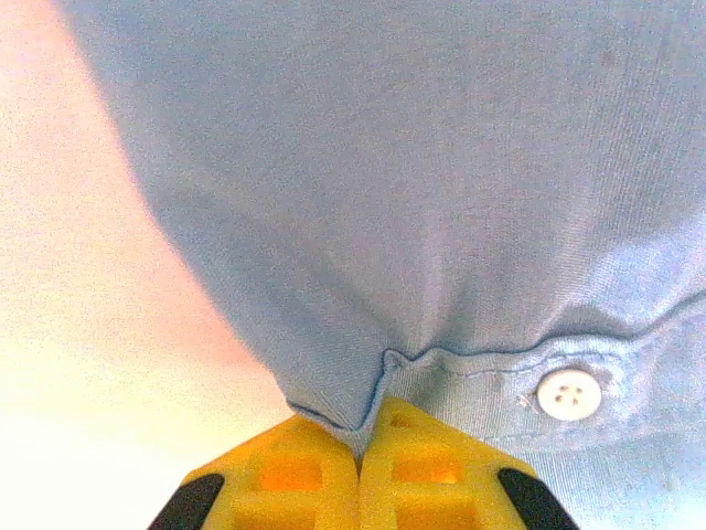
Input: What depth would a depth sensor at the camera report for the white button seen at (568, 394)?
Output: 103 mm
Input: Identify the one closer to the camera: point (115, 91) or point (686, 384).
Output: point (115, 91)
Input: What is the distance between the camera and point (618, 509)?
Output: 112 mm
Input: Is point (191, 476) further back in the scene than point (586, 224)? Write 1 for yes and 0 for no.
Output: 0
